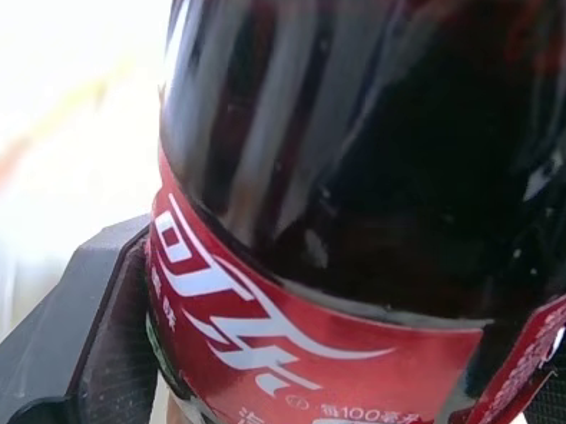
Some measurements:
**What's the depth to the point at column 244, row 381? I need it in centimetres.**
About 6.2 centimeters

**What's the z-distance of the point at column 171, row 378 from the camera? I need it in centimetres.**
About 7.2 centimeters

**Need depth of the point at column 72, row 345 from the camera. I need it in centimetres.**
About 6.2 centimeters

**Between the point at column 72, row 345 and the point at column 171, row 378, what's the distance? I need it in centimetres.**
About 1.4 centimeters

**What's the camera's distance to the point at column 171, row 272? I need it in centimetres.**
About 6.3 centimeters

